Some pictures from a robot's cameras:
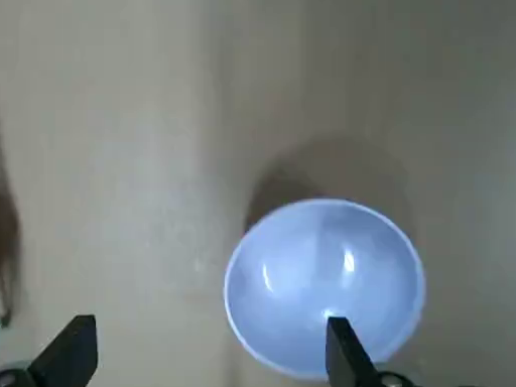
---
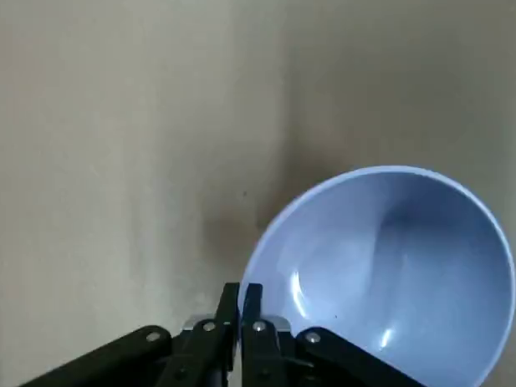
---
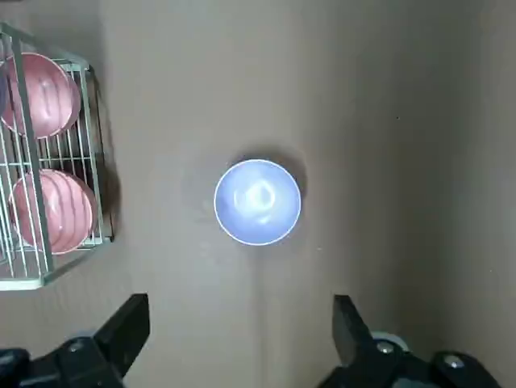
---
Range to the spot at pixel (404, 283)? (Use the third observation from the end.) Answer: ~28.0 centimetres
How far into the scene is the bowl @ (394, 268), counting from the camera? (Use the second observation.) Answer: ~17.3 centimetres
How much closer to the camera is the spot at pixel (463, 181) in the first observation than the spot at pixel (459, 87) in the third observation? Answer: 18.7 centimetres
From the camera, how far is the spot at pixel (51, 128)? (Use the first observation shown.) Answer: ~28.5 centimetres
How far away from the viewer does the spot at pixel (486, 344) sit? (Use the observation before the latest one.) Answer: ~14.6 centimetres
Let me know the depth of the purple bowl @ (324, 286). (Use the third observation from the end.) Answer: ~30.4 centimetres
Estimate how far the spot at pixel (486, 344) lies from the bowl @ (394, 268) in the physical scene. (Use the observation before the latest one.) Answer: ~5.1 centimetres
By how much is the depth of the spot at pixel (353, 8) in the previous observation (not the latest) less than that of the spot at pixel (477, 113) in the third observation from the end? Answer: 11.0 centimetres
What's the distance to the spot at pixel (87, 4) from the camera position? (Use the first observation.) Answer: ~26.5 centimetres
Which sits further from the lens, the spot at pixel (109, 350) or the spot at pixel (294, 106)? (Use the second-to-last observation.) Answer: the spot at pixel (294, 106)
